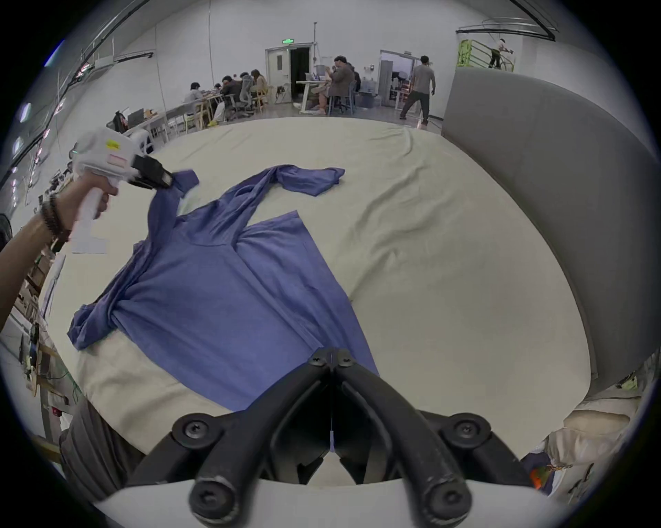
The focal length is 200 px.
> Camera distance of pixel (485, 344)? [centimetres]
Estimated at 20.3 cm.
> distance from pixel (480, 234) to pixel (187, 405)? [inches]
Roughly 22.9 in.
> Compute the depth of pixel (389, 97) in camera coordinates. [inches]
About 188.2 in from the camera.
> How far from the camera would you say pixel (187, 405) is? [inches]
5.8 in.
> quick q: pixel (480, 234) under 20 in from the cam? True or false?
true
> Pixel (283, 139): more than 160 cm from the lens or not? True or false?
false
